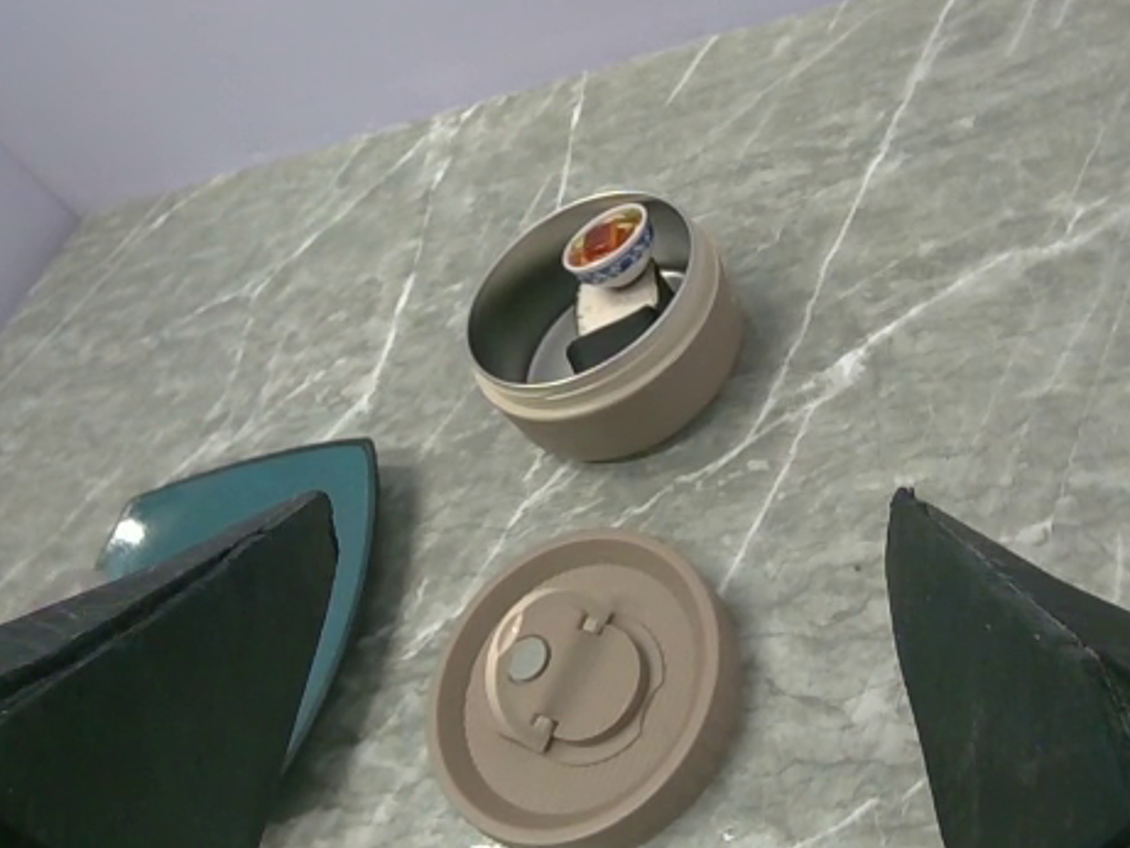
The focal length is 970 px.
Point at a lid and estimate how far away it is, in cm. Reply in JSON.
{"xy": [584, 711], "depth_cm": 32.6}
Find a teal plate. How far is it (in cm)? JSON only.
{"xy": [175, 515], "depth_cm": 49.3}
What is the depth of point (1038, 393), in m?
0.344
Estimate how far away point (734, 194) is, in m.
0.487
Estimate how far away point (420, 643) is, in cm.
39.8
